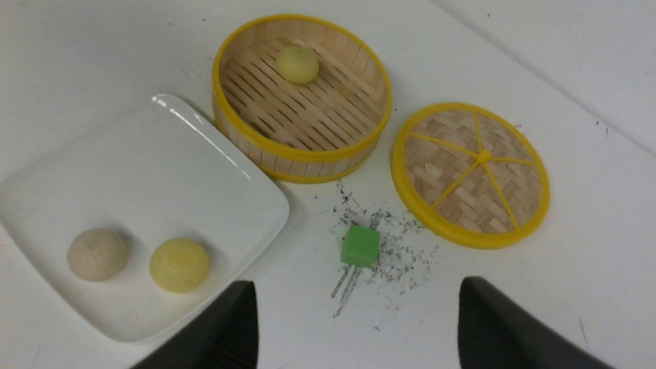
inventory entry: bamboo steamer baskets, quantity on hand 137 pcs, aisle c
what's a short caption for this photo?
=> toy steamer, buns and a tray on a white table
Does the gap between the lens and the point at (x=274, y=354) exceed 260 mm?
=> Yep.
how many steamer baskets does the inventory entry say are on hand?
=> the entry lists 137 pcs on hand.
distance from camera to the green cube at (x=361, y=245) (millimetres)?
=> 481
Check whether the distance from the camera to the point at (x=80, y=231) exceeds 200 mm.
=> Yep.
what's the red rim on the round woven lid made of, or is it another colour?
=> the rim is yellow, not red
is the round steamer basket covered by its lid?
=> no, the lid is lying beside the basket.
